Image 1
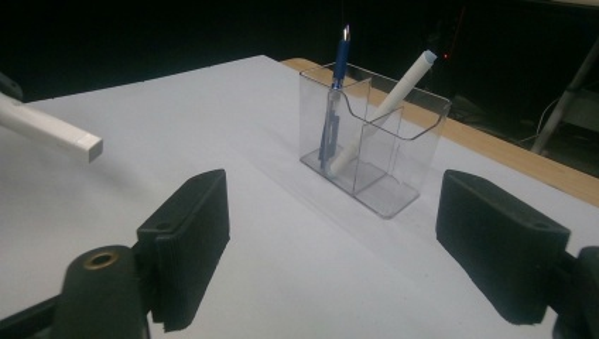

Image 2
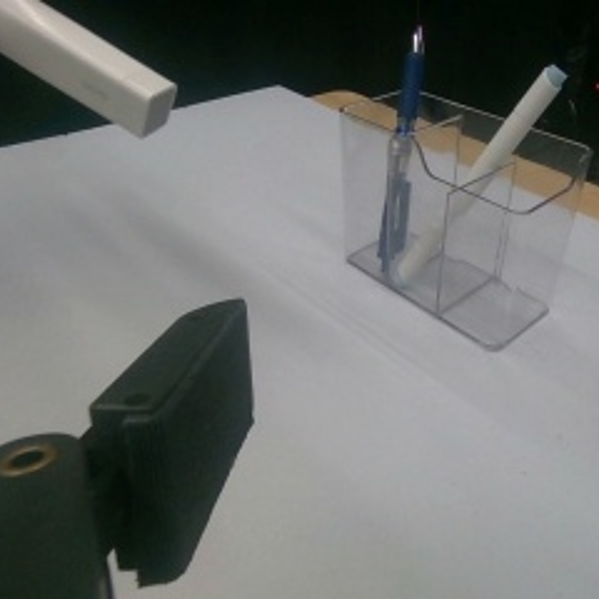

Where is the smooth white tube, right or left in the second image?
right
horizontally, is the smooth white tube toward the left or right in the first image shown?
left
